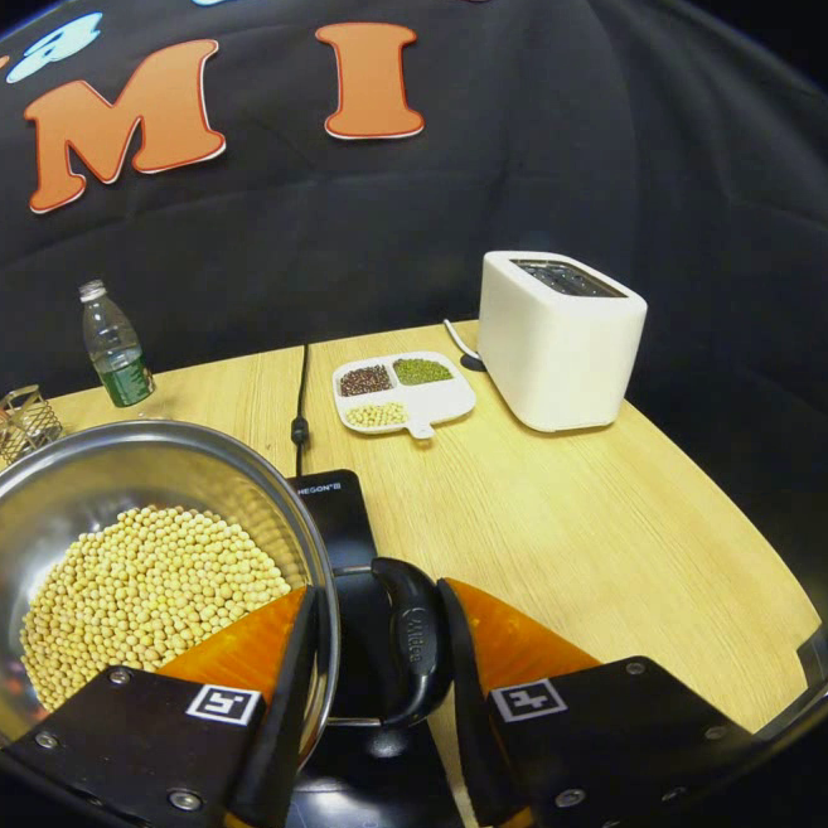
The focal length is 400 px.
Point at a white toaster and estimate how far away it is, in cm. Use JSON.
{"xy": [561, 315], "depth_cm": 31.6}
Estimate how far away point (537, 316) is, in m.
0.34
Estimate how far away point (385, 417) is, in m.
0.45
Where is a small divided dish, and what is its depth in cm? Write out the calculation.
Pixel: (437, 400)
Opposite edges: (336, 408), (470, 387)
Span in pixels = sqrt((470 - 336)^2 + (408 - 387)^2) = 136 px
True span ≈ 16.4 cm
Distance from the camera = focal length * true span / span in pixels = 400 * 16.4 / 136 = 48.2 cm
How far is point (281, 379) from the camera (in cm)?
56.5
